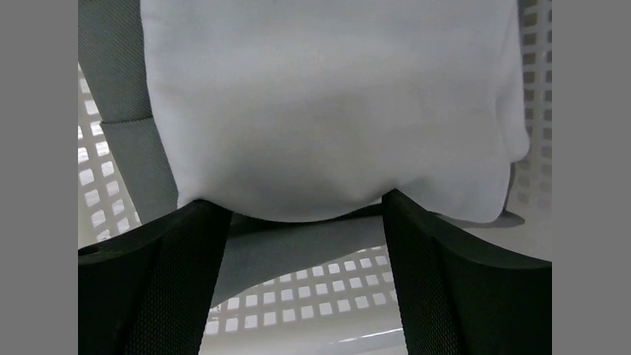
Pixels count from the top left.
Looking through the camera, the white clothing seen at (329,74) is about 121 mm away.
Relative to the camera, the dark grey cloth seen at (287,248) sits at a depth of 153 mm.
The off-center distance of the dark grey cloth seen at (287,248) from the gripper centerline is 9 mm left.
